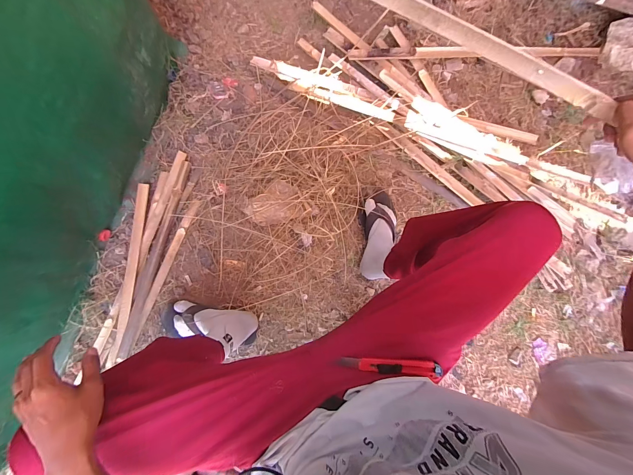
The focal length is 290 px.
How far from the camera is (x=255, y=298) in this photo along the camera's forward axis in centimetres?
83.8

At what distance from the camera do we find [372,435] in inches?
14.99

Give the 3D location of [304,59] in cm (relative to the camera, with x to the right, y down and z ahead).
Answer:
(-4.0, -57.0, 94.5)

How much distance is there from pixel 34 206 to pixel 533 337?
1.264m

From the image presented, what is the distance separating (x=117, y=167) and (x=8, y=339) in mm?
413

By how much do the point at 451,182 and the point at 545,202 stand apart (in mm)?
281

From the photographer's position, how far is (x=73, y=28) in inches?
18.64

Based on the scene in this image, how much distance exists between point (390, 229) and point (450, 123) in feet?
1.209

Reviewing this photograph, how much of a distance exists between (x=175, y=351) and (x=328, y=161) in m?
0.610

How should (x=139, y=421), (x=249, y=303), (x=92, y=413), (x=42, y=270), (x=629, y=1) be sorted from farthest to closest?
1. (x=629, y=1)
2. (x=249, y=303)
3. (x=42, y=270)
4. (x=139, y=421)
5. (x=92, y=413)

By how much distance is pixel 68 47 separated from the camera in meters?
0.476

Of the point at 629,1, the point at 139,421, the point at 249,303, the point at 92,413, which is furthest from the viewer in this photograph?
the point at 629,1

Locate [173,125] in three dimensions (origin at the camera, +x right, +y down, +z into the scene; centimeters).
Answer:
(-42.2, -32.9, 87.0)

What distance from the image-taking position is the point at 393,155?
2.917ft

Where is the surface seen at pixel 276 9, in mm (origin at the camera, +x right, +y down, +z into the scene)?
(-131, -739, 957)

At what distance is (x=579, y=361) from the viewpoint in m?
0.361

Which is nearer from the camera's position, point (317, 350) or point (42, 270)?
point (317, 350)

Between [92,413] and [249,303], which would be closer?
[92,413]

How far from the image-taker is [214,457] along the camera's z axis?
47.2 centimetres

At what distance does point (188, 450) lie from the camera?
1.488 feet

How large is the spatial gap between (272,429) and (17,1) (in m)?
0.708

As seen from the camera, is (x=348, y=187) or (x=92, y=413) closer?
(x=92, y=413)

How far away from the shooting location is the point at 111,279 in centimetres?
81.2
